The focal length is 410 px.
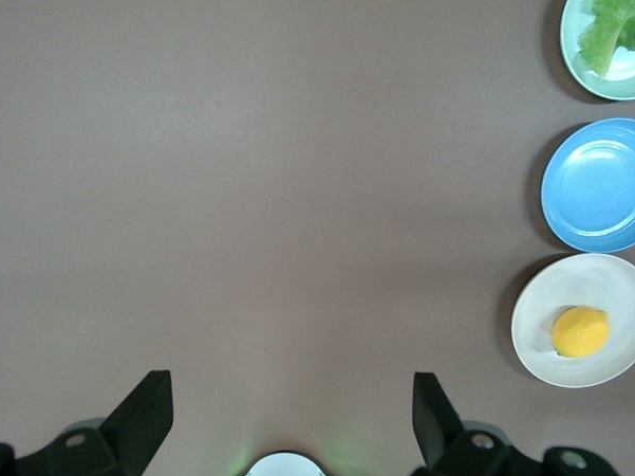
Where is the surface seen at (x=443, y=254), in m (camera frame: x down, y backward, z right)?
(0.026, -0.642, 0.197)

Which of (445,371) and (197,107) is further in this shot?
(445,371)

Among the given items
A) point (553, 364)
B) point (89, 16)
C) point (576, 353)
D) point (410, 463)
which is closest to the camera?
point (89, 16)

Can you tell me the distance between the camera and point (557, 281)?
0.639 m

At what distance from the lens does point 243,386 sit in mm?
689

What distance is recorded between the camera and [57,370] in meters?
0.685

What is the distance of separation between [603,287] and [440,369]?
0.289 m

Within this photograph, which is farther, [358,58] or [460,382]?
[460,382]

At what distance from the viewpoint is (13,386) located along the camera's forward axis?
69.1 centimetres

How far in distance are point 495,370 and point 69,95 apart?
795 millimetres

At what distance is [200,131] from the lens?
60.7cm

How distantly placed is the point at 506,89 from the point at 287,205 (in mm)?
364

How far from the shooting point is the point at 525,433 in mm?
704

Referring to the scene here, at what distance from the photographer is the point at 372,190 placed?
2.042 ft

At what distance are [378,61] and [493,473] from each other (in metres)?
0.584

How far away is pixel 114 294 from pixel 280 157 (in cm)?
34.8

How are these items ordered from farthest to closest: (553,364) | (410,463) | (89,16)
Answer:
(410,463) > (553,364) > (89,16)

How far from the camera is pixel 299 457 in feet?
2.317

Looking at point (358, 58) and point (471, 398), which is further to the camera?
point (471, 398)

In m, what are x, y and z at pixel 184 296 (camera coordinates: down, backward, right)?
(0.094, -0.658, -0.214)

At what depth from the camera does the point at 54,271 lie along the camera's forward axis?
651 millimetres

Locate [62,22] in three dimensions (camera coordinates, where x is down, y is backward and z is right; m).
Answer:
(-0.305, -0.578, -0.361)

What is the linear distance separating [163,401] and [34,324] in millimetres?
671
